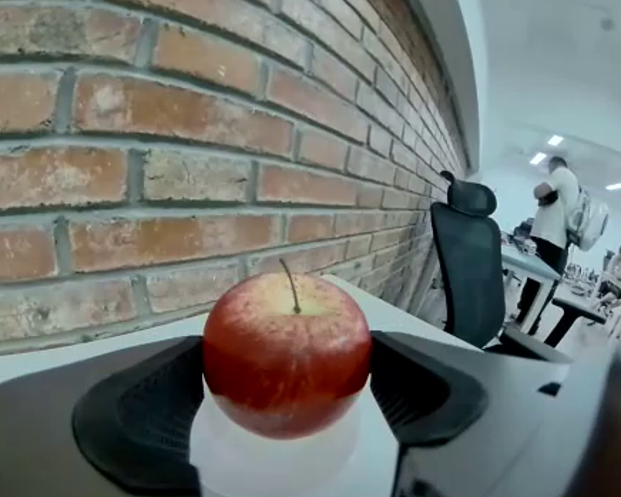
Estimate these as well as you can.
- Would you say pixel [134, 227] is behind the apple near [288, 356], depth-wise, from the camera's view?
[a] No
[b] Yes
- b
- Which object has the greater depth, pixel [228, 215] or pixel [164, 204]?
[a] pixel [164, 204]
[b] pixel [228, 215]
- b
- Please compute the straight-line distance between pixel [164, 204] and the apple near [288, 356].
[a] 0.06 m
[b] 0.18 m
[c] 0.10 m
[d] 0.03 m
- b
- distance camera pixel [158, 207]
[a] 0.07 m
[b] 0.16 m
[c] 0.10 m
[d] 0.04 m
- b
- Of the two, pixel [442, 262] and pixel [331, 150], which one is farther back?
[a] pixel [442, 262]
[b] pixel [331, 150]
- a
- What's the distance from my viewpoint to pixel [349, 238]?
[a] 0.61 m
[b] 0.86 m
[c] 1.21 m
[d] 0.44 m
- d
- Distance of pixel [228, 215] relative to pixel [134, 227]?
[a] 0.05 m
[b] 0.09 m
[c] 0.02 m
[d] 0.01 m
- b
